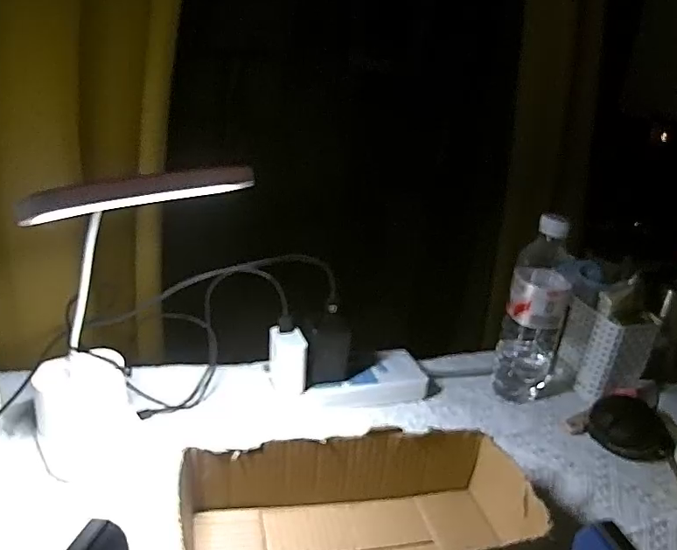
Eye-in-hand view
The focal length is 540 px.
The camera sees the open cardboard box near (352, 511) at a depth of 0.424 meters.
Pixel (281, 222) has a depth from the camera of 0.810 meters.
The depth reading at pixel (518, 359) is 0.600 meters.
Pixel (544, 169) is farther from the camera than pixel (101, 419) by 0.652 meters.
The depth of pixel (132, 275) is 0.666 meters.
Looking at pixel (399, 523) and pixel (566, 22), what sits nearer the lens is pixel (399, 523).
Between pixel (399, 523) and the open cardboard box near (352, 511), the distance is 0.042 meters.
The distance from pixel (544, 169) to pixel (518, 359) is 0.660 meters.
